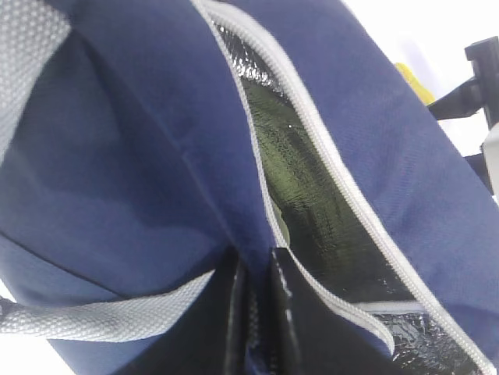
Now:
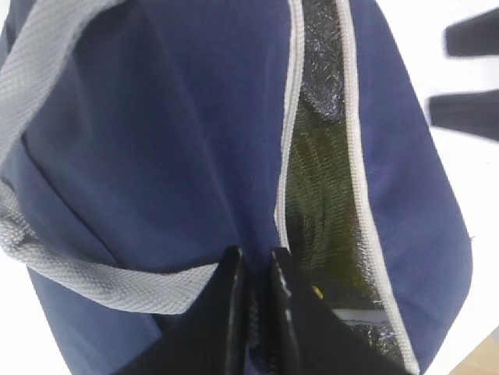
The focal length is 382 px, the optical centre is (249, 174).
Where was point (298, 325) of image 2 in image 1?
on the gripper
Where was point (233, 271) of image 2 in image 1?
on the gripper
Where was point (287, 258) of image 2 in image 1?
on the gripper
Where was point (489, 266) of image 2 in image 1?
out of view
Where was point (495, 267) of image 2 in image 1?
out of view
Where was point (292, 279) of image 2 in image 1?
on the gripper
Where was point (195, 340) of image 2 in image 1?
on the gripper
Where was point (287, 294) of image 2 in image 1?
on the gripper
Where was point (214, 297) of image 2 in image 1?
on the gripper
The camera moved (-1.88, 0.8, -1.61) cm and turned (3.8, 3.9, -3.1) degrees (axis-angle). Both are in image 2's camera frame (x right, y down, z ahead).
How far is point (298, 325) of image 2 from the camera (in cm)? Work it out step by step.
In image 1: it moves with the camera, so can't triangulate
Estimated depth ≈ 7.6 cm
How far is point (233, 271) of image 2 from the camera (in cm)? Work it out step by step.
In image 1: it moves with the camera, so can't triangulate
Estimated depth ≈ 9.8 cm
